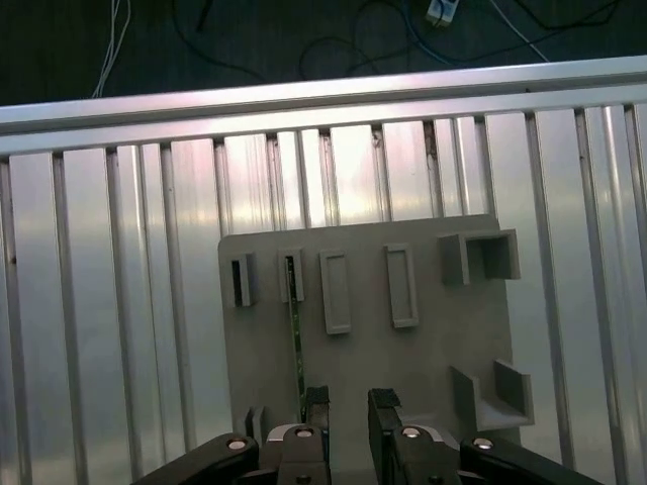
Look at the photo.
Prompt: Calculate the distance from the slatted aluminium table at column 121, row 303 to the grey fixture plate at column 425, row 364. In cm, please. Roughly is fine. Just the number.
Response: 23

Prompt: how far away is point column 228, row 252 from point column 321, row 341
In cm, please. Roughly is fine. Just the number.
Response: 9

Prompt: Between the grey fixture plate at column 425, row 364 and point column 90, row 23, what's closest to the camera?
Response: grey fixture plate at column 425, row 364

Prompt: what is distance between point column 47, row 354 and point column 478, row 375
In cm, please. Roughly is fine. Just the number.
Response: 31

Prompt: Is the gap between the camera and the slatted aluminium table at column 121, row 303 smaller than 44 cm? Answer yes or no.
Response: yes

